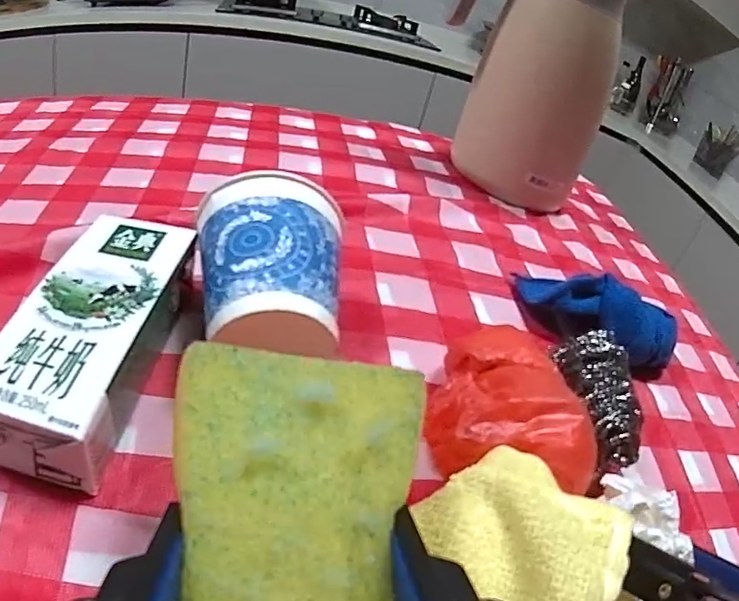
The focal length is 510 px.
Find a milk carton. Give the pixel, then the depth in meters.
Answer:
[73, 351], 0.156 meters

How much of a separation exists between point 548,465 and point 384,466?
0.078m

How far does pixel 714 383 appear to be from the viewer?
0.348 metres

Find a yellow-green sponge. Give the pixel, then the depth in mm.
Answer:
(294, 527), 96 mm

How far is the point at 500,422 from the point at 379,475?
75 mm

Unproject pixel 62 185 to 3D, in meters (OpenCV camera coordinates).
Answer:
(-0.210, -0.090, 0.307)

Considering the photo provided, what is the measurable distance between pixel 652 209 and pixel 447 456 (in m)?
1.878

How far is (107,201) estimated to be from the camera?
11.91 inches

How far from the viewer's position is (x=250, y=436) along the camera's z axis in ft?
0.348

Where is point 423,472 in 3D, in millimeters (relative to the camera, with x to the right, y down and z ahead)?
(24, 70, 202)

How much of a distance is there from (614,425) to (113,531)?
0.219 m

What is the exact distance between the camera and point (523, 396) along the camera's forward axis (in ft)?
0.582

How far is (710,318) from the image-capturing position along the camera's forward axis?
4.594ft

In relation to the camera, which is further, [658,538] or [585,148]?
[585,148]

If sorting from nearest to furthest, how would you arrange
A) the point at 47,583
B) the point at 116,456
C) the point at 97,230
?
1. the point at 47,583
2. the point at 116,456
3. the point at 97,230

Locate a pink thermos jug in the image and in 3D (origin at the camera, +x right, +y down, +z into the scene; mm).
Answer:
[541, 76], at (153, -196, 394)

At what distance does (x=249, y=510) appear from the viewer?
96mm

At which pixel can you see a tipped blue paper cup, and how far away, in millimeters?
(269, 260), 197 millimeters

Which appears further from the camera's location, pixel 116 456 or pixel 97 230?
pixel 97 230

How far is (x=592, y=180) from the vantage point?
188.6 cm

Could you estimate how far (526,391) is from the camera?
18.0cm
